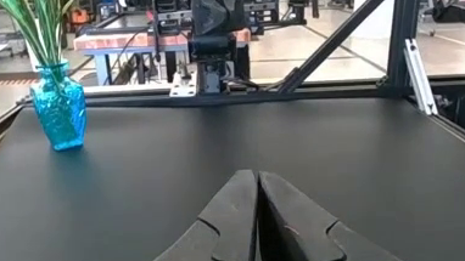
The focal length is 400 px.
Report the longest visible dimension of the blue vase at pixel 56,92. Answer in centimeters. 12.4 cm
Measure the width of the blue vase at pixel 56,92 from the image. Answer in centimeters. 6.7 cm
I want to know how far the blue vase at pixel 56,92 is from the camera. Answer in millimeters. 568 mm
